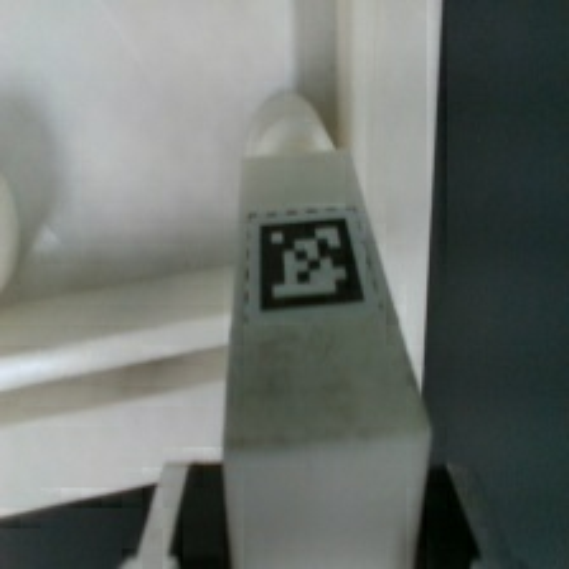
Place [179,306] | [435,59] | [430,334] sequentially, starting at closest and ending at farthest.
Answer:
1. [435,59]
2. [179,306]
3. [430,334]

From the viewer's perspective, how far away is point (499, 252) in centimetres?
17.3

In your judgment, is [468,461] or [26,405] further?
[468,461]

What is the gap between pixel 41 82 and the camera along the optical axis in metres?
0.14

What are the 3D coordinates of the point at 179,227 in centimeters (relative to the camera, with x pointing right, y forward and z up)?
(-4.2, 15.5, 1.1)

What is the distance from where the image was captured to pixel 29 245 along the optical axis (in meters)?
0.15

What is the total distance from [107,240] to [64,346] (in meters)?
0.03

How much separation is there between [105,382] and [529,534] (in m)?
0.21

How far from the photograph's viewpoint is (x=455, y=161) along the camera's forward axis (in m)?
0.16

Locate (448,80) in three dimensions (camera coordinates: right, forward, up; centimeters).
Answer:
(6.1, 15.5, 4.3)

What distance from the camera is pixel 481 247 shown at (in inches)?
6.77

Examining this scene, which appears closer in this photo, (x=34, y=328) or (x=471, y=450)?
(x=34, y=328)

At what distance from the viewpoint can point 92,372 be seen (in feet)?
0.45

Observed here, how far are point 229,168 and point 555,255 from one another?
142 mm

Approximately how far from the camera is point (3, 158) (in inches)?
5.65

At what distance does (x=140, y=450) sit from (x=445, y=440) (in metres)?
0.14

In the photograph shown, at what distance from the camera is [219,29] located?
0.14 meters

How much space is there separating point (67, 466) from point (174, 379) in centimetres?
4.2

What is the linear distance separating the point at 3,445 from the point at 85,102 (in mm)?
73

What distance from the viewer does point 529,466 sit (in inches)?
7.95

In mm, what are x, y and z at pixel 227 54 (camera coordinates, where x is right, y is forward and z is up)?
(-22, 143, 45)

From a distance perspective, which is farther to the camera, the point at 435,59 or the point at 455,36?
the point at 455,36

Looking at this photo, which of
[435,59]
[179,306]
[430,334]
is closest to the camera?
[435,59]
